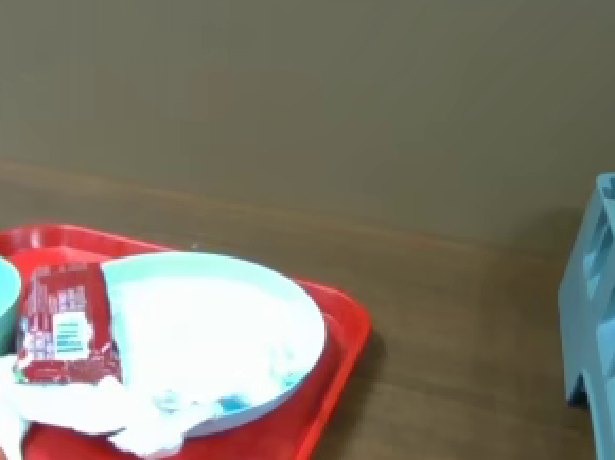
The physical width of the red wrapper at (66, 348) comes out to 4.7 cm.
